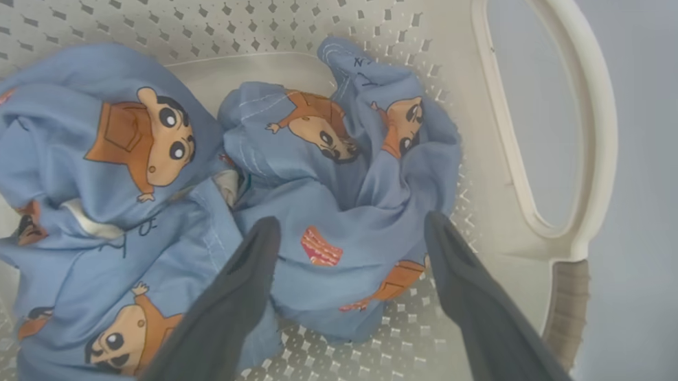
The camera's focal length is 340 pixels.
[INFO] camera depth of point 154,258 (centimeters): 15.4
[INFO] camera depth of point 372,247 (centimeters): 13.7
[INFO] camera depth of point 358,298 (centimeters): 15.2
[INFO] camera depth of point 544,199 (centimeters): 26.5
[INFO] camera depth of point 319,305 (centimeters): 15.5
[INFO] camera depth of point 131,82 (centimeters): 15.1
